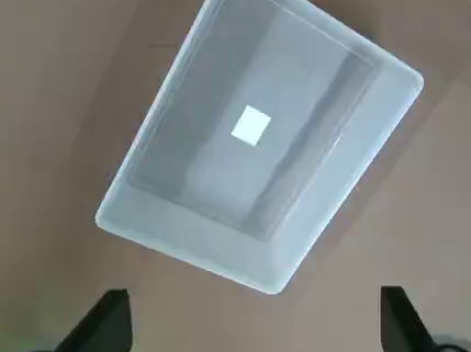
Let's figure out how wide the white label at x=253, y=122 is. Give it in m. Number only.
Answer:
0.034
